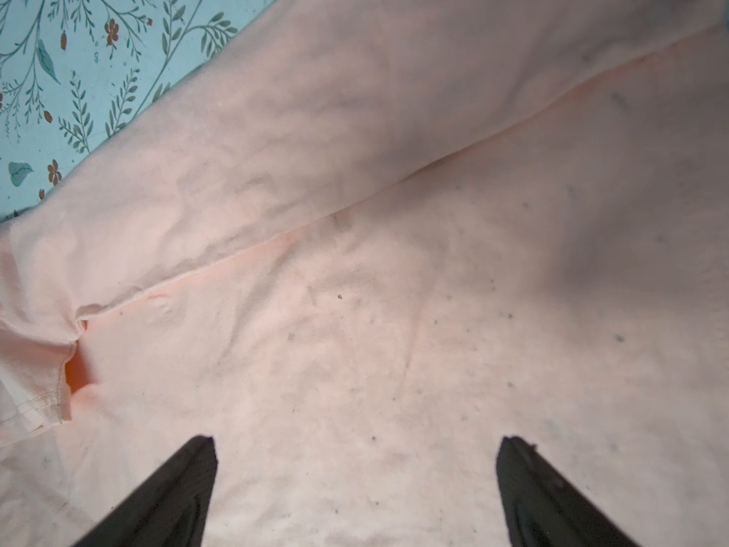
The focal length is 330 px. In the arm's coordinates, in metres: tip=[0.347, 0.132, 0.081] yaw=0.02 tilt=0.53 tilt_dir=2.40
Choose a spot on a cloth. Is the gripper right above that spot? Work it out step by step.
Cloth: at (405, 255)
Going straight down, the gripper lands at: (411, 362)
Offset right in the image ≈ -0.003 m
Offset up in the image ≈ 0.048 m
Image right, in the arm's axes = (cos(yaw), sin(yaw)) = (cos(0.02), sin(0.02)) = (1.000, 0.020)
Image up, in the arm's axes = (-sin(yaw), cos(yaw)) = (-0.020, 1.000)
Move = offset right · image right + offset up · image up = -0.003 · (1.000, 0.020) + 0.048 · (-0.020, 1.000) = (-0.004, 0.048) m
Goal = tip + move = (0.347, 0.132) + (-0.004, 0.048) = (0.343, 0.180) m
Length of the move = √((-0.004)² + 0.048²) = 0.048 m
Lined up (within 0.02 m)? 0.048 ≥ 0.02, so no
